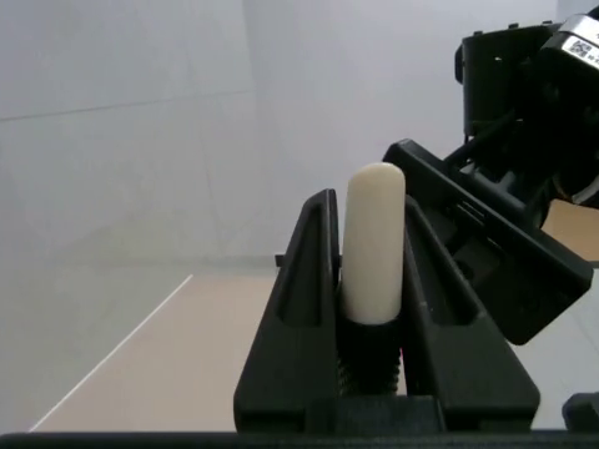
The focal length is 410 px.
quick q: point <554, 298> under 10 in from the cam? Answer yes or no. Yes
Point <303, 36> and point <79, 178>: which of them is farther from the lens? Point <303, 36>
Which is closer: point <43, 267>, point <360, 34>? Point <43, 267>
